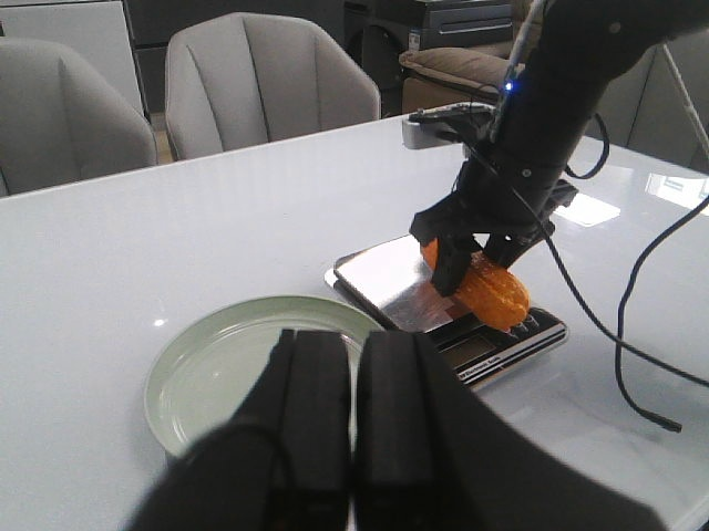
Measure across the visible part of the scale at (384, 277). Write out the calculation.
Physical span ≈ 19.9 cm
Edges: (343, 256), (525, 358)
Apparent span = √((525 − 343)² + (358 − 256)²) = 209 px
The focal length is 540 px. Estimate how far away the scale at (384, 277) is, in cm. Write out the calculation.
Depth = focal length × physical span ÷ apparent span = 540 × 19.9 ÷ 209 = 51.4 cm
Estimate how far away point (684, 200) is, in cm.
75.0
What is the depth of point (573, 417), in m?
0.423
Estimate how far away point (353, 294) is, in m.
0.507
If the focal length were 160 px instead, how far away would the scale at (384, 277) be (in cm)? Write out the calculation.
Depth = focal length × physical span ÷ apparent span = 160 × 19.9 ÷ 209 = 15.2 cm
